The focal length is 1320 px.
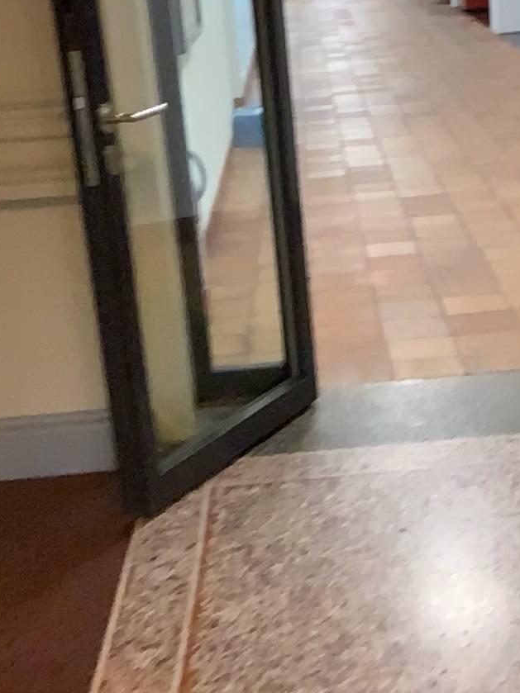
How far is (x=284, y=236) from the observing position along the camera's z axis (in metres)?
3.86

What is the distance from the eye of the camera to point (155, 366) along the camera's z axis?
4095 millimetres

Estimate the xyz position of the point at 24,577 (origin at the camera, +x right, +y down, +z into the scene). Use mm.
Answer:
(-566, 557, 3270)

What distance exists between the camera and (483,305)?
4.90m

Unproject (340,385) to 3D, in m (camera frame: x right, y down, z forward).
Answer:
(0.26, 0.13, 4.31)

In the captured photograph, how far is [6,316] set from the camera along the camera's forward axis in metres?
3.73

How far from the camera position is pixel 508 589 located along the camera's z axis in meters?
2.97

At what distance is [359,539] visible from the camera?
3.28m

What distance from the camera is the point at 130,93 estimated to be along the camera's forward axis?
368 centimetres

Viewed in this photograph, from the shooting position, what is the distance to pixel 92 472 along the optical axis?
12.6 ft

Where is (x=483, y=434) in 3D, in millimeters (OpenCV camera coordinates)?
(653, 259, 3838)

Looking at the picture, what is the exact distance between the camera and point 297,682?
2695 mm
